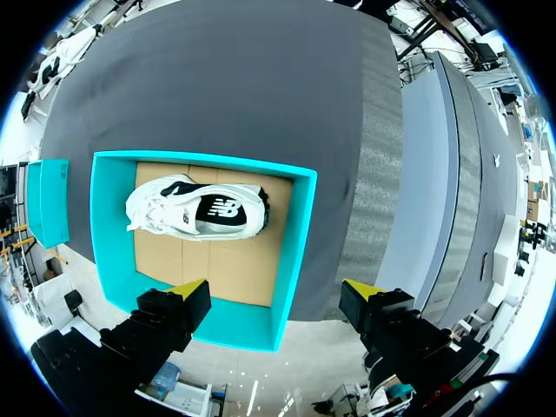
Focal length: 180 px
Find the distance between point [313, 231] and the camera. The camera is 36.4 cm from point [313, 231].
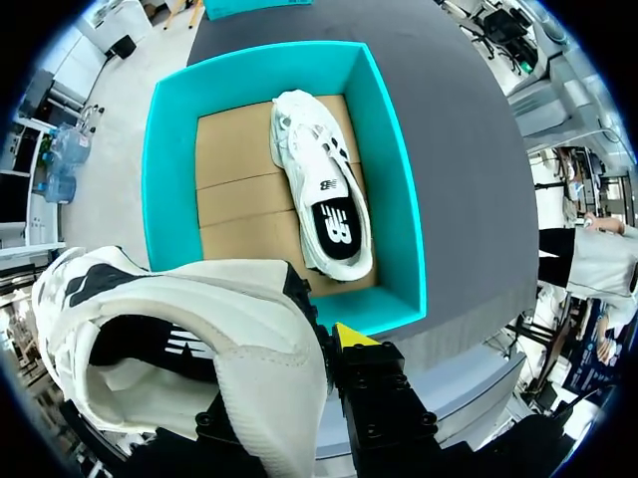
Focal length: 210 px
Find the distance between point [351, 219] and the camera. The camera is 28.4 cm from point [351, 219].
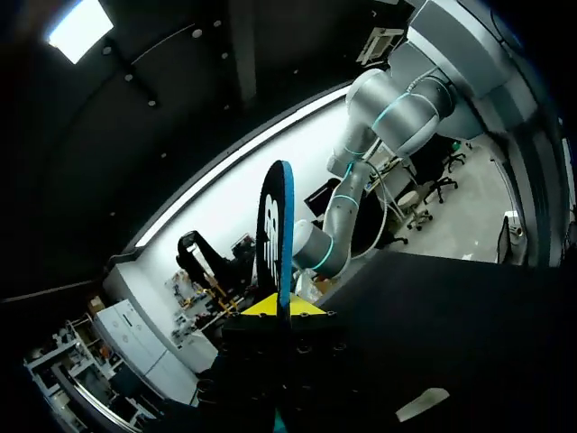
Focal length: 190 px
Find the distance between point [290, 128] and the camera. The camera is 333.5 cm from point [290, 128].
